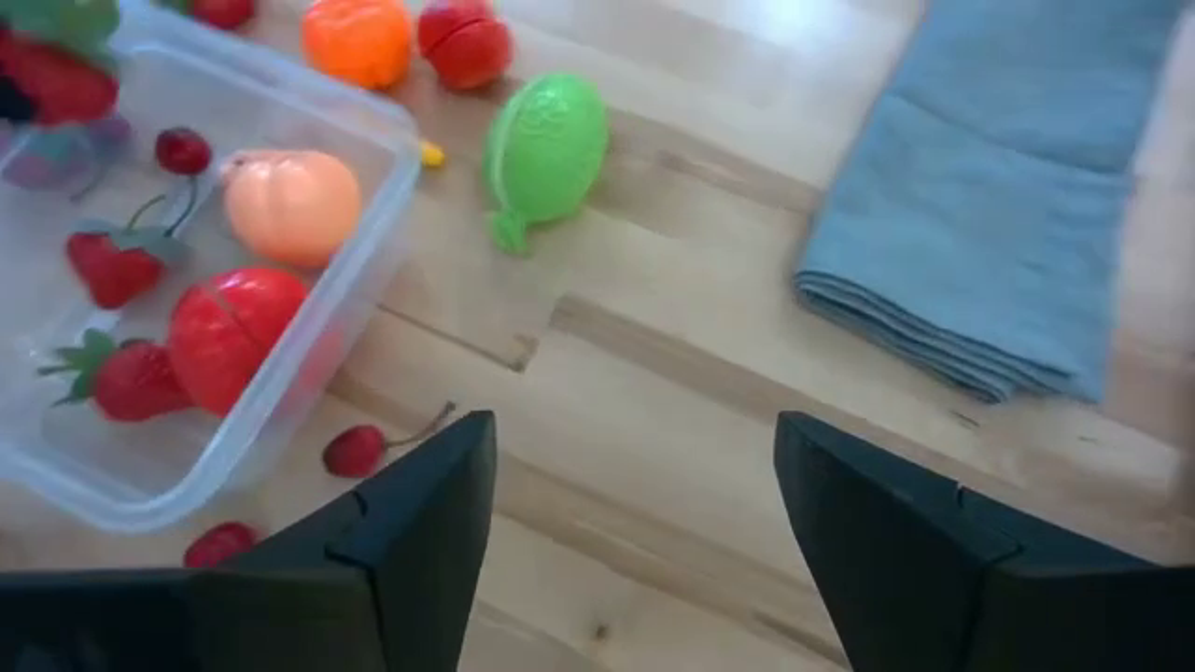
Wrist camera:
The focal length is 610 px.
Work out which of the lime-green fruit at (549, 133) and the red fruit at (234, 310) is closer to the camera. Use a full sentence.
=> In this photo, of the lime-green fruit at (549, 133) and the red fruit at (234, 310), the one closer to the camera is the red fruit.
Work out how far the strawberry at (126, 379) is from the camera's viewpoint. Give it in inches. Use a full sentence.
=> Relative to the camera, the strawberry at (126, 379) sits at a depth of 9.2 in.
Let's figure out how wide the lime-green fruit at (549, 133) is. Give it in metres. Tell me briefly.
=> Edge to edge, the lime-green fruit at (549, 133) spans 0.047 m.
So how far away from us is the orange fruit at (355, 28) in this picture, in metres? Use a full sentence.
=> The distance from the camera to the orange fruit at (355, 28) is 0.281 m.
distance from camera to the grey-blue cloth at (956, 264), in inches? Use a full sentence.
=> The estimated depth of the grey-blue cloth at (956, 264) from the camera is 10.7 in.
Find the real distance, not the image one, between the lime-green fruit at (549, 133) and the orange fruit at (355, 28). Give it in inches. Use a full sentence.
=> The distance from the lime-green fruit at (549, 133) to the orange fruit at (355, 28) is 4.4 in.
